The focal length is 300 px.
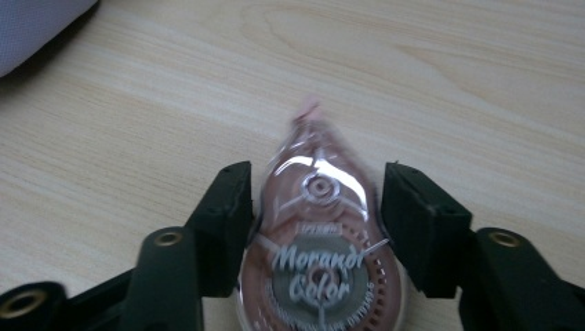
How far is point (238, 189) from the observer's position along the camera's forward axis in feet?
0.259

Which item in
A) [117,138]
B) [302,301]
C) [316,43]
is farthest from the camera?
[316,43]

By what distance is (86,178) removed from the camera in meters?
0.124

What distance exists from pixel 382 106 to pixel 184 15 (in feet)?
0.384

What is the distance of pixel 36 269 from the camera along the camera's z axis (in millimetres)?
109

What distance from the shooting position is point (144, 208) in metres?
0.118

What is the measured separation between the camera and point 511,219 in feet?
0.367

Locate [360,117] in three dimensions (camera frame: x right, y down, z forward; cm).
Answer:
(3.0, -2.1, 13.3)

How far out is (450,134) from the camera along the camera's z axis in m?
0.128

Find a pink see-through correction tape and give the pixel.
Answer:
[318,262]

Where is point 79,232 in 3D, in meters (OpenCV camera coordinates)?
(-0.082, 0.026, 0.114)

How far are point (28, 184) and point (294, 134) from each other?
113 mm

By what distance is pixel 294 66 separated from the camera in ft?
0.479

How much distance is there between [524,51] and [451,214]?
0.436ft

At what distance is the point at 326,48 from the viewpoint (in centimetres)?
15.0

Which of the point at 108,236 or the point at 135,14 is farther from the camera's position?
the point at 135,14

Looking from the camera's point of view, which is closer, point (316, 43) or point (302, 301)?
point (302, 301)

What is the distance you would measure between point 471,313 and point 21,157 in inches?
6.75
